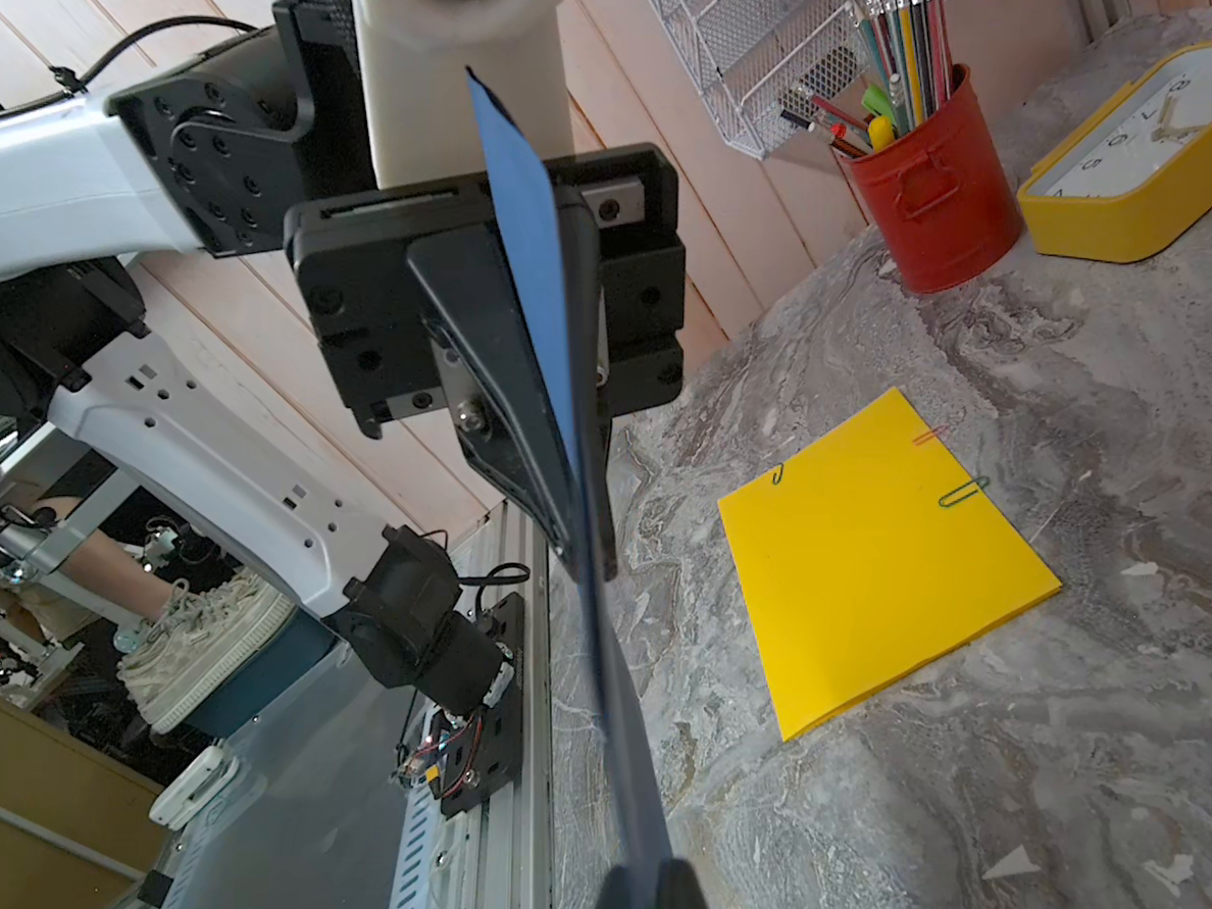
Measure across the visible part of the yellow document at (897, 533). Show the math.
Real size: about 15.2 cm
Endpoints: (750, 616), (980, 488)
Size in pixels = sqrt((980 - 750)^2 + (616 - 488)^2) = 263 px
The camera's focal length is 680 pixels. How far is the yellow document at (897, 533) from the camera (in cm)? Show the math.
Depth = focal length * real size / size in pixels = 680 * 15.2 / 263 = 39.3 cm
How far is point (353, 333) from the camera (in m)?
0.174
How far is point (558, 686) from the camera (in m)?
0.524
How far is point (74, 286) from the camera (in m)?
0.379
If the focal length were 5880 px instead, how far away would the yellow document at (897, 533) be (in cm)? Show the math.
Depth = focal length * real size / size in pixels = 5880 * 15.2 / 263 = 339.8 cm
